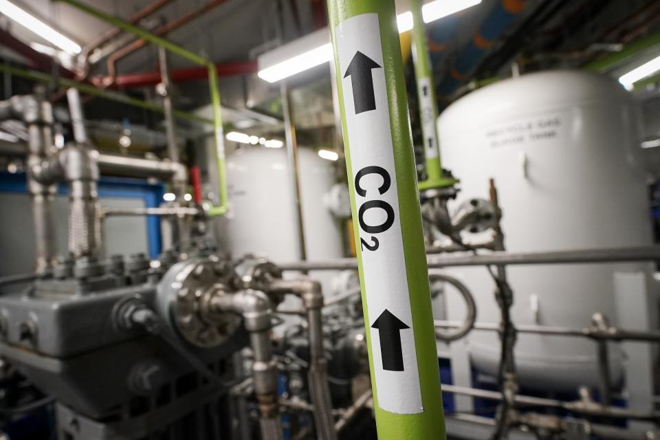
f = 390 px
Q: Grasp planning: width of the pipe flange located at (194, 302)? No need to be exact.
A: The physical width of the pipe flange located at (194, 302) comes out to 26 cm.
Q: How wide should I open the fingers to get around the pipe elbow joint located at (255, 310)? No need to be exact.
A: A grasp on the pipe elbow joint located at (255, 310) requires a jaw opening of about 8 cm.
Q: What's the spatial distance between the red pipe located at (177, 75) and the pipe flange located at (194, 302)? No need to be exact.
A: In the real scene, the red pipe located at (177, 75) and the pipe flange located at (194, 302) are separated by 289 cm, point to point.
